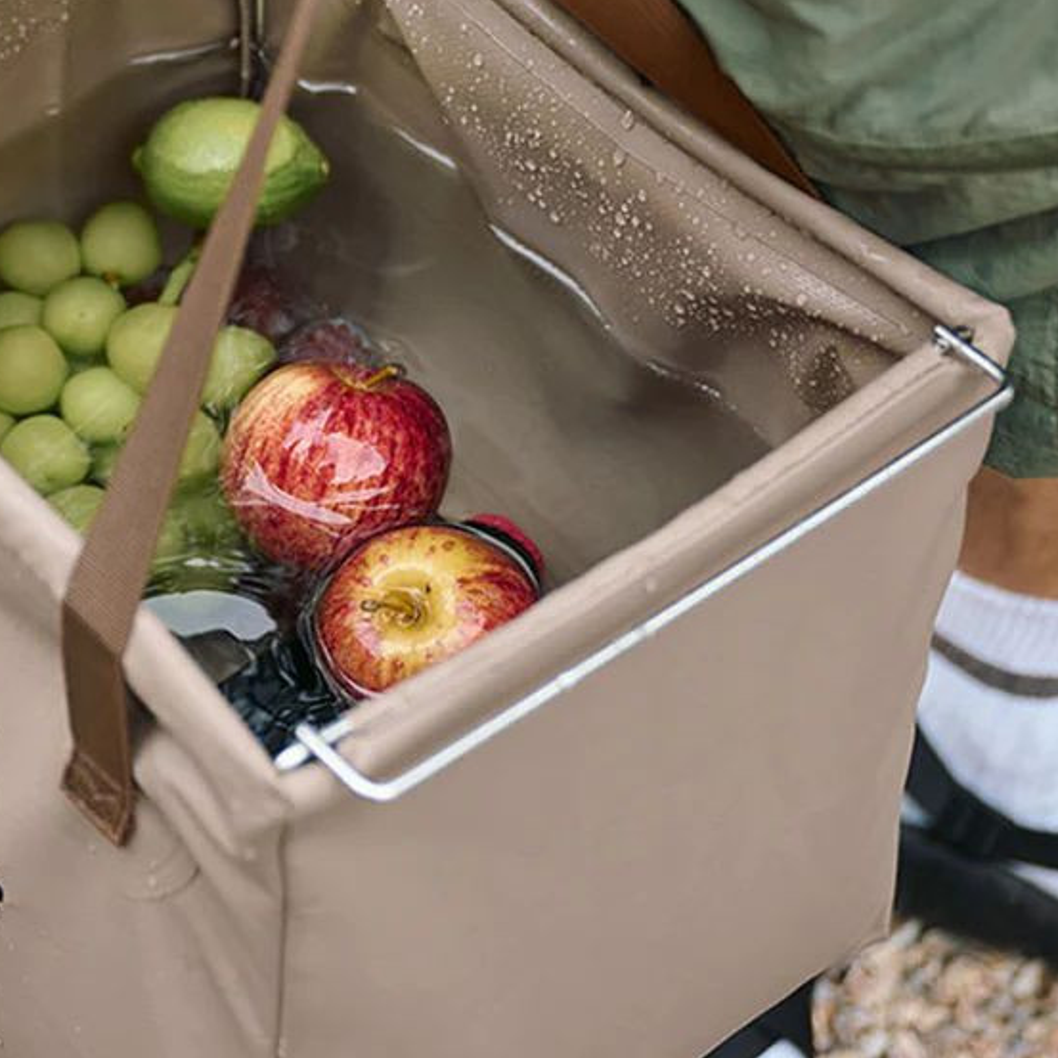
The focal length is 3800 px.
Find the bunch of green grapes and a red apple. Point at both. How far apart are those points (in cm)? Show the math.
Bunch of green grapes: at (90, 366), depth: about 133.8 cm
Red apple: at (414, 603), depth: about 118.5 cm
Offset in the image plane: about 12.8 cm
Depth offset = 133.8 - 118.5 = 15.3 cm
Total distance = sqrt(offset in the image plane^2 + depth offset^2) = sqrt(12.8^2 + 15.3^2) = 19.9 cm
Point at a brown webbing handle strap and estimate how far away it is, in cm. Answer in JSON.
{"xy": [169, 410], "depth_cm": 103.4}
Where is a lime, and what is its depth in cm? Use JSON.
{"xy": [215, 157], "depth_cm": 132.5}
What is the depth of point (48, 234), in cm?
135.3
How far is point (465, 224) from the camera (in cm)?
131.0
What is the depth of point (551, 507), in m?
1.315
